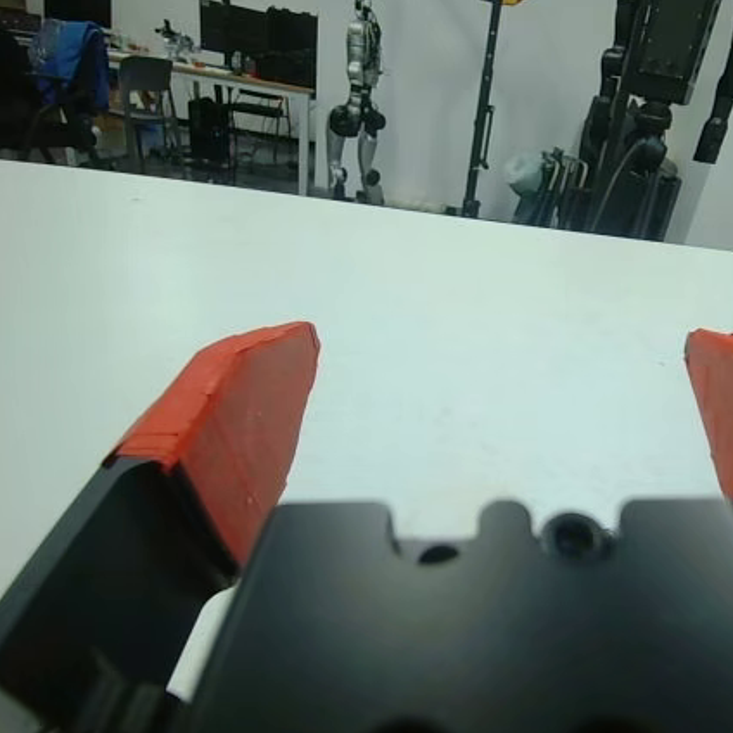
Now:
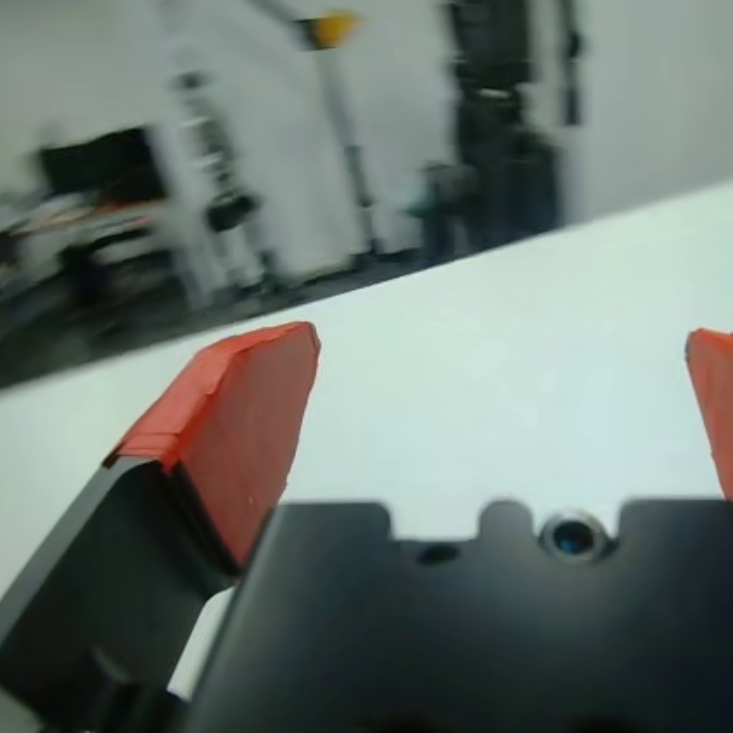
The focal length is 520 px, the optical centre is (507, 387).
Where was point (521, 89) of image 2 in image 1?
[673, 109]
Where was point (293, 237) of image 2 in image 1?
[398, 168]
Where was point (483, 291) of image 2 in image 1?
[543, 258]
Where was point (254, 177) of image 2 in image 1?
[382, 97]
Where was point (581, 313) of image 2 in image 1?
[626, 310]
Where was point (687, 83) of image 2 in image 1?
out of view
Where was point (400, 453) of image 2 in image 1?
[387, 351]
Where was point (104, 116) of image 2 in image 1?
out of view
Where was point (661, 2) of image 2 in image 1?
out of view
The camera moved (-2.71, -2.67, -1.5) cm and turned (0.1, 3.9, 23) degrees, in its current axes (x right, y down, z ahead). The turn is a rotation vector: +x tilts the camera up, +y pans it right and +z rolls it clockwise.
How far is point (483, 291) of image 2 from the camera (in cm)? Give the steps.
Match in image 1: (543, 258)
Lens distortion: small
Without the rotation = (543, 258) rotated by (-0.1, -3.9, -23) degrees = (455, 262)
Shift in y = 262 - 291 = -29 px
Pixels from centre = 262 - 387 = -125 px
Depth = (focal length × move down - pixels from centre × move ahead) / shift = (520 × (-2.67) - (-125) × (-1.5)) / (-29) = (-1388.4 - 187.5) / (-29) = -1575.9 / (-29) = 54.3 cm
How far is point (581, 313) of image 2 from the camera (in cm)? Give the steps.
Match in image 1: (626, 310)
Lens distortion: small
Without the rotation = (626, 310) rotated by (-0.1, -3.9, -23) degrees = (551, 279)
Shift in y = 279 - 313 = -34 px
Pixels from centre = 279 - 387 = -108 px
Depth = (focal length × move down - pixels from centre × move ahead) / shift = (520 × (-2.67) - (-108) × (-1.5)) / (-34) = (-1388.4 - 162) / (-34) = -1550.4 / (-34) = 45.6 cm
